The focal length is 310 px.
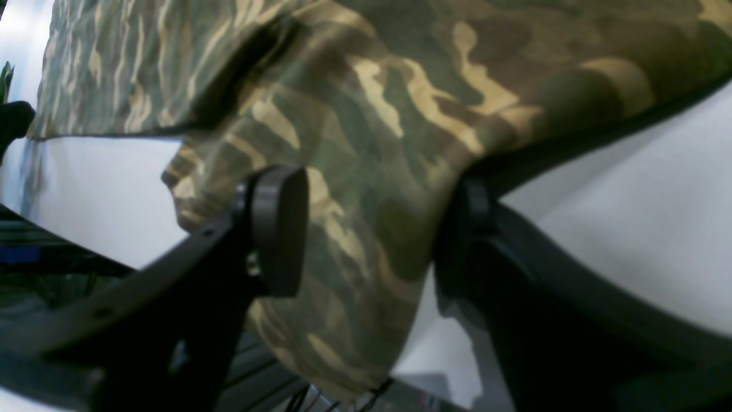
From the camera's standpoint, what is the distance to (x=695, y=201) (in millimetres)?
77

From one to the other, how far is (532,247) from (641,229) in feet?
0.133

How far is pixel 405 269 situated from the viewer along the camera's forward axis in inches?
4.58

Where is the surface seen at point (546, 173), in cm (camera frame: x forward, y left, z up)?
(9.5, -5.5, 1.0)

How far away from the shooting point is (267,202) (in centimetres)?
8.1

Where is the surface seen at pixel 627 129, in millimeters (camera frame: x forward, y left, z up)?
(85, -71, 21)

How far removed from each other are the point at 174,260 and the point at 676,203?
4.83 inches

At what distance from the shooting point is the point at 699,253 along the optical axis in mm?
77

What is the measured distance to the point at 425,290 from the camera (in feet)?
0.388

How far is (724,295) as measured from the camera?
75 millimetres

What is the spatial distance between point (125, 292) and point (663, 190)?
0.126m

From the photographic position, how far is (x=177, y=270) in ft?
0.213

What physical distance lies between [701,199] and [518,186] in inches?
1.64

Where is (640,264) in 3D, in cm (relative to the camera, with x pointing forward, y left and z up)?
(8.4, -7.4, -1.6)

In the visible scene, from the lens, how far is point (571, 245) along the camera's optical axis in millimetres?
92

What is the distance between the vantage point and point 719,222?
0.246 ft
